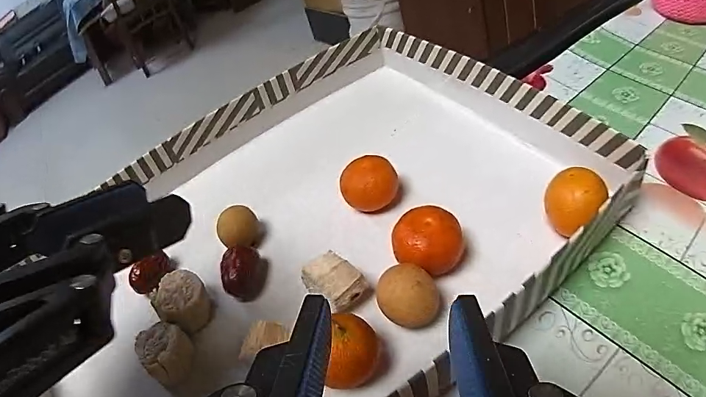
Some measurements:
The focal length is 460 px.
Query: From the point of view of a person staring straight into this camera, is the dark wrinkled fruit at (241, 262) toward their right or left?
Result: right
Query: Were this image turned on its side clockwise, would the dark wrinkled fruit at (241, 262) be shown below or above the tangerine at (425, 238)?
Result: above
